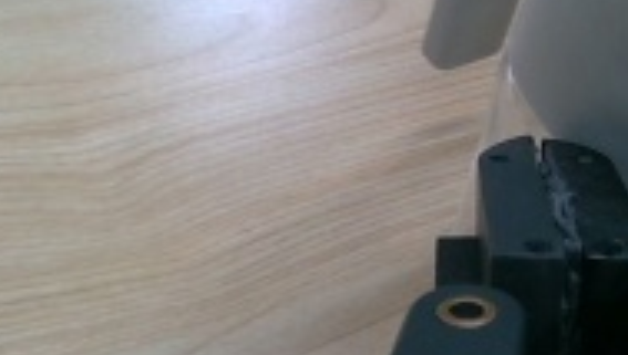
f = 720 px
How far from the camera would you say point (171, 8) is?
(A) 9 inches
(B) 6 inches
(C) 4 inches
(A)
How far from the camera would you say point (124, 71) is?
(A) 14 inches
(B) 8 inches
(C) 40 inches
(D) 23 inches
(B)
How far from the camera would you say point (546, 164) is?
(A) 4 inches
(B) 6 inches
(A)
